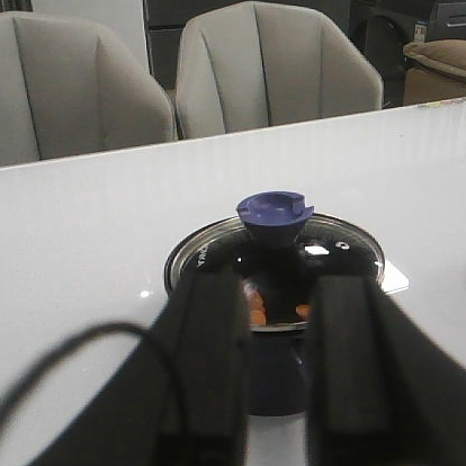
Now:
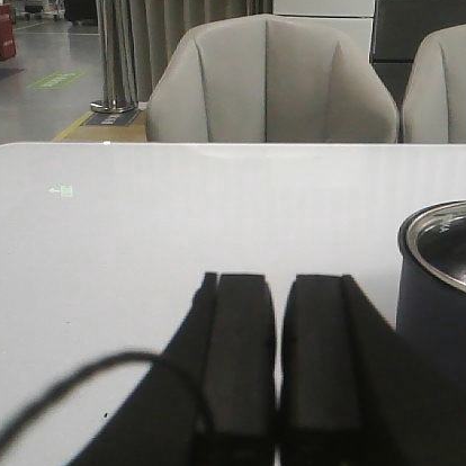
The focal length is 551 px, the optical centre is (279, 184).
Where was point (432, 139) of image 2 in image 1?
[208, 125]
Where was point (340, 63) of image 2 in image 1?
[104, 59]
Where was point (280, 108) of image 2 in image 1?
[48, 112]
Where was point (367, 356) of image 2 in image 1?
on the gripper
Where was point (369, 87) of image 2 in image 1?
[139, 81]
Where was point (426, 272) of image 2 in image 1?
hidden
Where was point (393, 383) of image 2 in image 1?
on the gripper
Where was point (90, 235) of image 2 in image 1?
out of view
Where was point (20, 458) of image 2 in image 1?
out of view
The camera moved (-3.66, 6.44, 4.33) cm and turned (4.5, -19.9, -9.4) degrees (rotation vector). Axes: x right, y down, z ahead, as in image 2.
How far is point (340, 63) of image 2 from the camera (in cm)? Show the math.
Same point in image 1: (104, 59)
Lens distortion: small
Corrected for the turn = (104, 59) rotated by (-4.5, 19.9, 9.4) degrees = (319, 98)
Disparity in y = 98 - 63 = 35 px
Pixels from centre = 98 - 184 = -86 px
Depth = (focal length * move down - pixels from centre * move ahead) / disparity = (551 * 6.44 - (-86) * 4.33) / 35 = (3548.44 - (-372.38)) / 35 = 3920.82 / 35 = 112.0 cm
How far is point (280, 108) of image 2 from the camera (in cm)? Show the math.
Same point in image 1: (48, 112)
Lens distortion: small
Corrected for the turn = (48, 112) rotated by (-4.5, 19.9, 9.4) degrees = (262, 141)
Disparity in y = 141 - 108 = 33 px
Pixels from centre = 141 - 184 = -43 px
Depth = (focal length * move down - pixels from centre * move ahead) / disparity = (551 * 6.44 - (-43) * 4.33) / 33 = (3548.44 - (-186.19)) / 33 = 3734.63 / 33 = 113.2 cm
